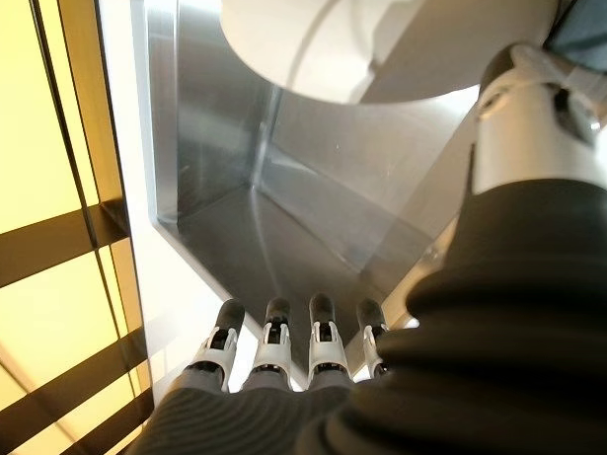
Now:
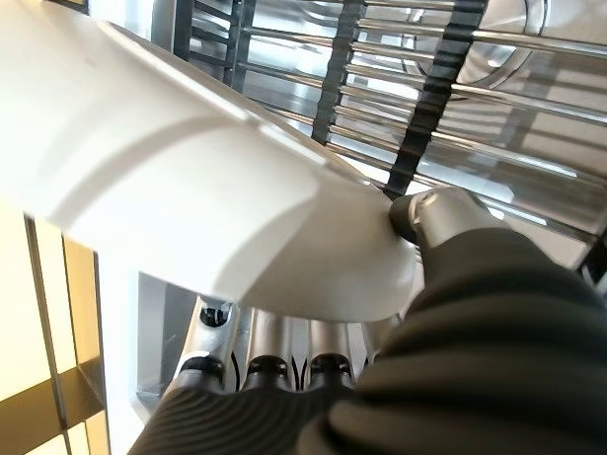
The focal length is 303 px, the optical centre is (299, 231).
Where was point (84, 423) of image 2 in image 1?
[109, 247]
